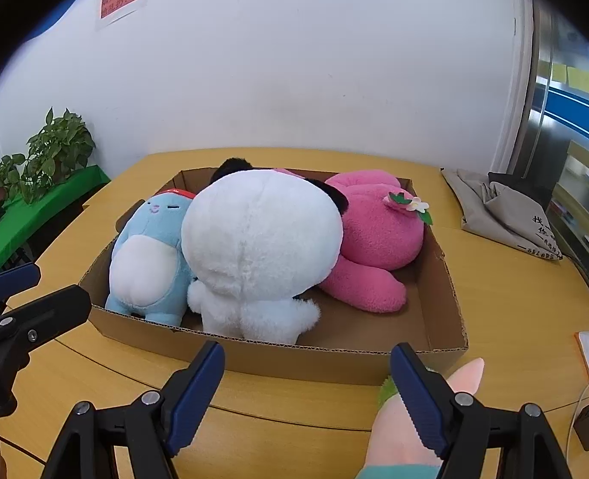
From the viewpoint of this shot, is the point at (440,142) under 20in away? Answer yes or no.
no
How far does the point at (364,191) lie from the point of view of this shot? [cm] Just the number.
32.5
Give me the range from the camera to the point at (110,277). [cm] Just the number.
25.4
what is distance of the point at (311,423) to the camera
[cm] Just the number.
20.2
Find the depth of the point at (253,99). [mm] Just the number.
742
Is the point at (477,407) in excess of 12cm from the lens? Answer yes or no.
no
